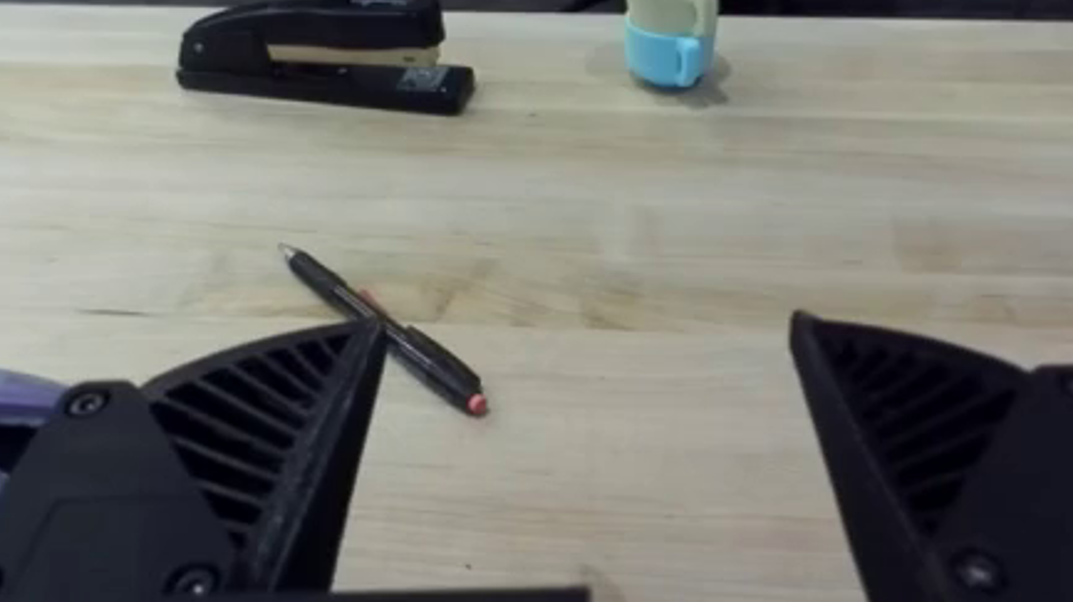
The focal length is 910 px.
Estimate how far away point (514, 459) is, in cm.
34.8
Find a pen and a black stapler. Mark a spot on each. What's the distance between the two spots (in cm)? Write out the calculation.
Pen: pixel (424, 355), depth ≈ 38.0 cm
Black stapler: pixel (343, 50), depth ≈ 53.5 cm
Difference in the image plane ≈ 17.8 cm
Depth difference = 53.5 - 38.0 = 15.5 cm
Total distance = √(difference in the image plane² + depth difference²) = √(17.8² + 15.5²) = 23.6 cm
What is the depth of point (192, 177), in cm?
49.5
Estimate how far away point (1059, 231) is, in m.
0.449
